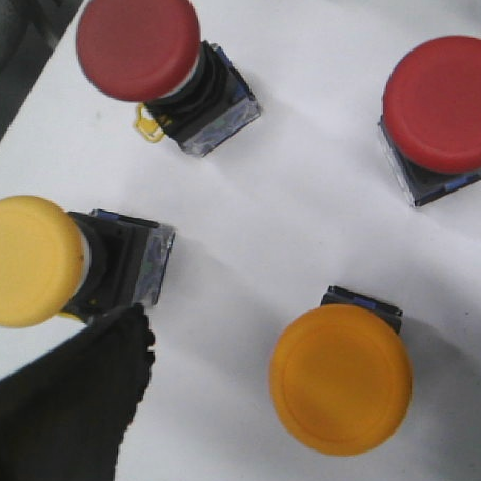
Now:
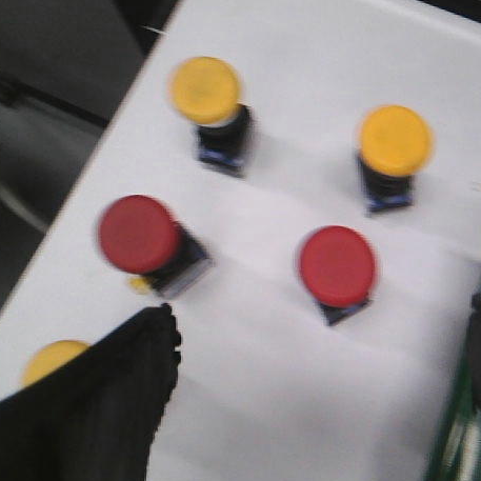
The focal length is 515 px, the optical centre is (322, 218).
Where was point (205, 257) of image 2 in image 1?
[248, 98]
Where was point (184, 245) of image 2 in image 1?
[218, 74]
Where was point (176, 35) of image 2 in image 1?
out of view
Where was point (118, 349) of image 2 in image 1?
on the gripper
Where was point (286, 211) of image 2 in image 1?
[371, 37]
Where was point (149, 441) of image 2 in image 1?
on the gripper
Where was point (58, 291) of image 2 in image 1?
[60, 135]
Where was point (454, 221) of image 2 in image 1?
out of view
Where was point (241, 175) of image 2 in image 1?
out of view
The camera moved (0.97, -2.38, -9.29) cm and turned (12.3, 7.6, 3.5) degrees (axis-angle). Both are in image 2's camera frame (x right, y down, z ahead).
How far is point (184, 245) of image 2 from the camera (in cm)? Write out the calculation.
Match in image 1: (218, 74)
Lens distortion: small
Without the rotation = (218, 74) rotated by (-12.3, -7.6, -3.5) degrees = (144, 194)
Shift in y = 194 − 245 = -51 px
Pixels from centre = 194 − 218 = -24 px
Depth = (focal length × move down − pixels from centre × move ahead) ÷ shift = (515 × (-2.38) − (-24) × (-9.29)) ÷ (-51) = (-1225.7 − 222.96) ÷ (-51) = -1448.66 ÷ (-51) = 28.4 cm
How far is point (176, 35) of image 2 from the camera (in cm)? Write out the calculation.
Match in image 1: out of view, so can't triangulate
Depth by eye ≈ 36.2 cm
